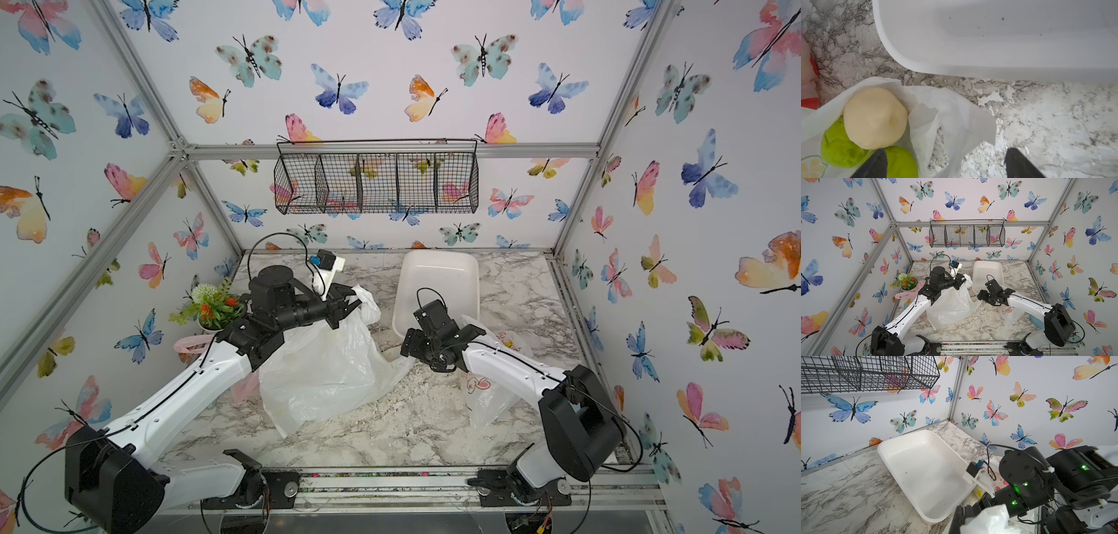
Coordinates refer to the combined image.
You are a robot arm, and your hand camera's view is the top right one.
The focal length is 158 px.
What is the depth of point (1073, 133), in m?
0.140
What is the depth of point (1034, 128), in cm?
15.4
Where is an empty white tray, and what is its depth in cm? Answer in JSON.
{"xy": [1008, 1], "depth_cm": 15.2}
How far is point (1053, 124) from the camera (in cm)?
14.7
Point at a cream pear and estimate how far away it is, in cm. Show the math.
Pixel: (874, 118)
Edge pixels: (853, 96), (894, 142)
Apparent size = √((894 - 853)² + (142 - 96)²) = 62 px
Physical size ≈ 6.7 cm
Distance = focal length · physical size / apparent size = 158 · 6.7 / 62 = 17.1 cm
